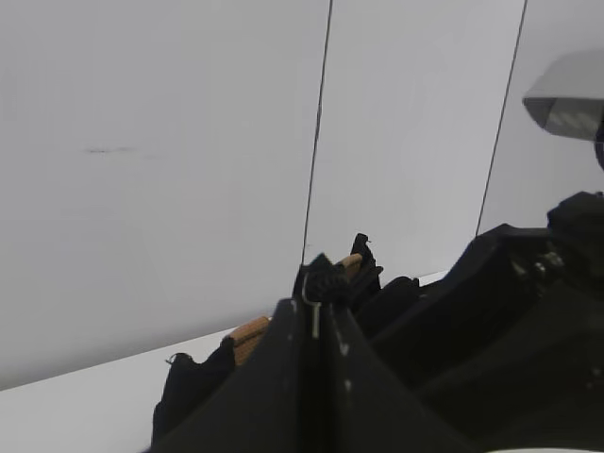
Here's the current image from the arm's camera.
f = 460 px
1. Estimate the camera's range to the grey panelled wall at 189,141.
0.505 m
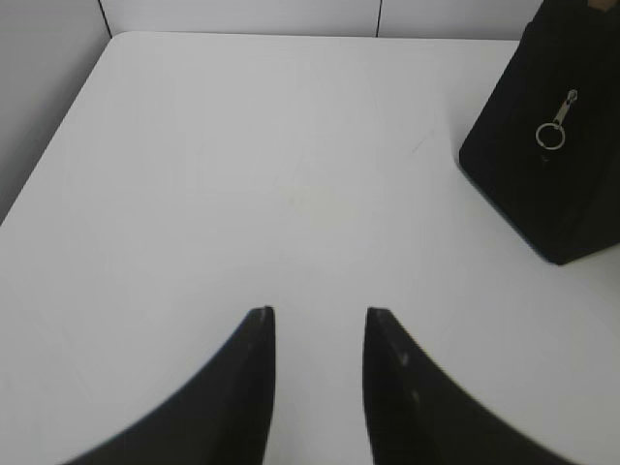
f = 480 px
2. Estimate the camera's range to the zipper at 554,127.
0.408 m
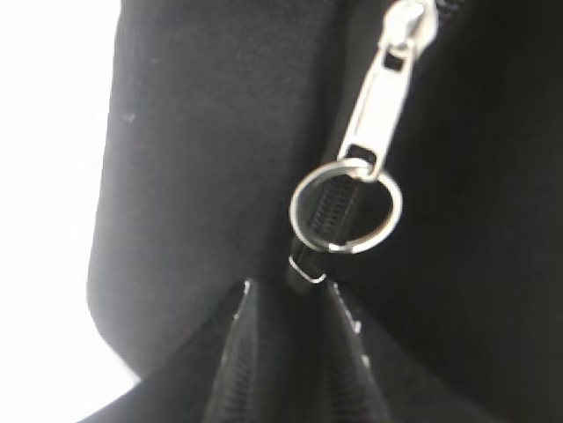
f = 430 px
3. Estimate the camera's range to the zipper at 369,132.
0.093 m
